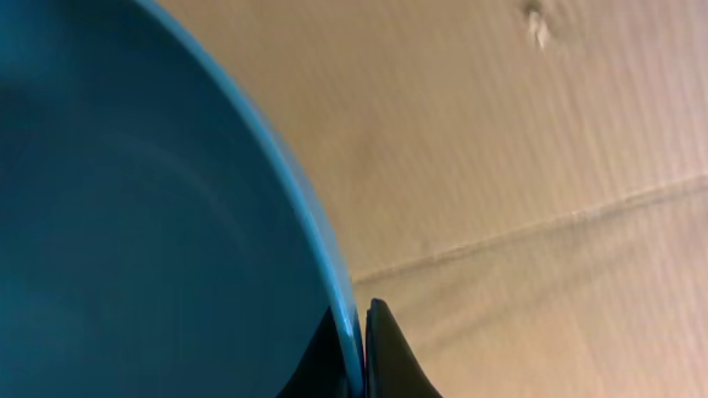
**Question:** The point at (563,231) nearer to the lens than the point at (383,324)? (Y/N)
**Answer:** N.

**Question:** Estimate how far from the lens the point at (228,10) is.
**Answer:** Around 21.4 centimeters.

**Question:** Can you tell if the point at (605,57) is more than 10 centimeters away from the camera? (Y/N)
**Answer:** Y.

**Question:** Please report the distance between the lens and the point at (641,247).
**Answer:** Around 23.3 centimeters.

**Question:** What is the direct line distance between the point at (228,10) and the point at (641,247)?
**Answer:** Around 27.3 centimeters.

